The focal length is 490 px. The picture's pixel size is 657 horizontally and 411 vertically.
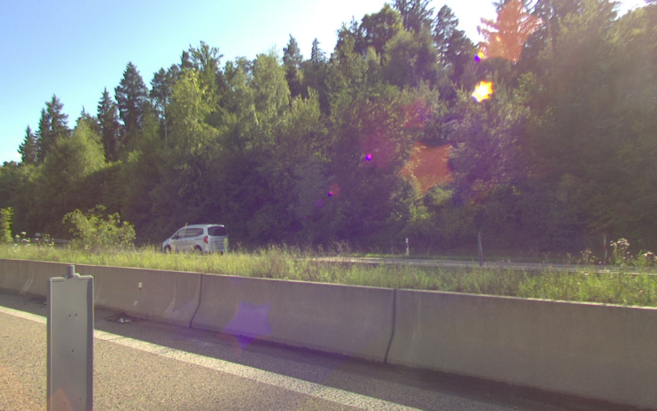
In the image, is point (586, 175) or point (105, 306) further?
point (586, 175)

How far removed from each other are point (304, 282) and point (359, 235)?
26260 millimetres

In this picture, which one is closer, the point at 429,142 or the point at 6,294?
the point at 6,294

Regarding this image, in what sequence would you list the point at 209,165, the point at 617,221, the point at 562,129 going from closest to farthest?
the point at 617,221 → the point at 562,129 → the point at 209,165

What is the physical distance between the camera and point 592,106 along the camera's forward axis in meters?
25.6

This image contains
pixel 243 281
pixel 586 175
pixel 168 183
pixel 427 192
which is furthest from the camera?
pixel 168 183

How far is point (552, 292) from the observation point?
5.19 metres

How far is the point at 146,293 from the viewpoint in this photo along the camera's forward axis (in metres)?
8.52

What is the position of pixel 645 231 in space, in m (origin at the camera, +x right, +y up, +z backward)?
(14.16, -1.17, -23.40)

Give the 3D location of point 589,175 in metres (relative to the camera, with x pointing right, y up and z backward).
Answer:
(12.93, 1.42, -25.86)

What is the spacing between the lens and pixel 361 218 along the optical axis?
32.4m

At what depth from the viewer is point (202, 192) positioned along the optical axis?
1621 inches

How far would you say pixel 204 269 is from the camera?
26.5 feet

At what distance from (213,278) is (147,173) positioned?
44021mm

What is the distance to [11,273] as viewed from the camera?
12313 millimetres

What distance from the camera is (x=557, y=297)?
16.4 feet

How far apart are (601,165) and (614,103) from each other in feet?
10.2

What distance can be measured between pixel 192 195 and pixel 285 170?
12.0 meters

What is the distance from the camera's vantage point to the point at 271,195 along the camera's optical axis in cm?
3804

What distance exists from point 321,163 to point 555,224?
15.7m

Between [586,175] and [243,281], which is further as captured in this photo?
[586,175]

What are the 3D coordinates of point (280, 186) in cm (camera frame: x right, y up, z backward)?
(-382, 148, -3879)

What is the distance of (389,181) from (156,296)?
25173 mm
